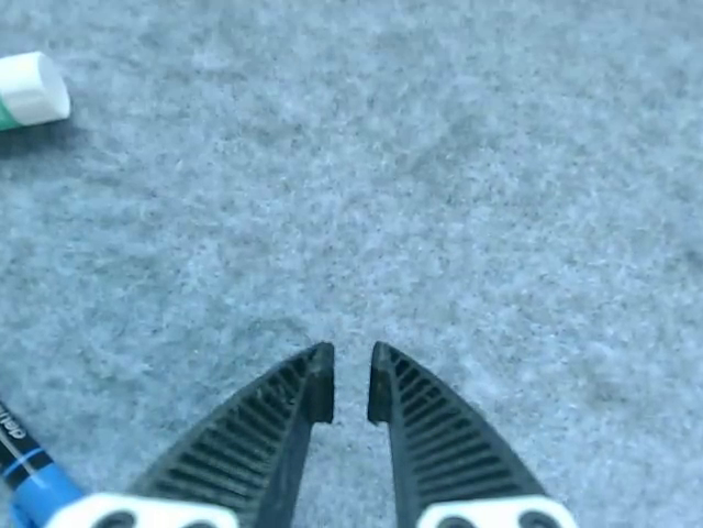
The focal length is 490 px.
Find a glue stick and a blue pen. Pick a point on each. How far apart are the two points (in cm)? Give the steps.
Glue stick: pixel (26, 90), depth ≈ 14.2 cm
Blue pen: pixel (26, 484), depth ≈ 12.5 cm
Difference in the image plane ≈ 10.6 cm
Depth difference = 14.2 - 12.5 = 1.7 cm
Distance = sqrt(difference in the image plane^2 + depth difference^2) = sqrt(10.6^2 + 1.7^2) = 10.7 cm
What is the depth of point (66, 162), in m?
0.155
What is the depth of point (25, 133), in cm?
15.6
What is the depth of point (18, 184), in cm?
15.2
